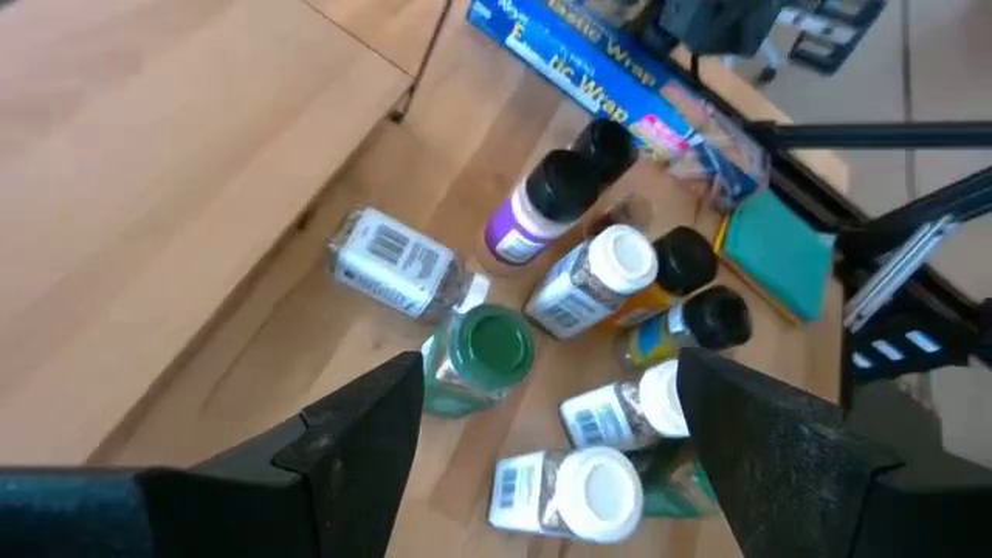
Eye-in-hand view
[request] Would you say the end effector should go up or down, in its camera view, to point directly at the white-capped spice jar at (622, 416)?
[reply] Down
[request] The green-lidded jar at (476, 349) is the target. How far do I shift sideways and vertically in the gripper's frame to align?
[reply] Left: 2.2 cm, down: 6.3 cm
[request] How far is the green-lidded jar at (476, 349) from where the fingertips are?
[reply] Roughly 14.8 cm
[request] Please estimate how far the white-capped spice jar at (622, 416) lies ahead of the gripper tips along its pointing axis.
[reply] Roughly 16.7 cm
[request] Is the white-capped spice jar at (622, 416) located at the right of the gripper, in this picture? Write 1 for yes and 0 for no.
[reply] 1
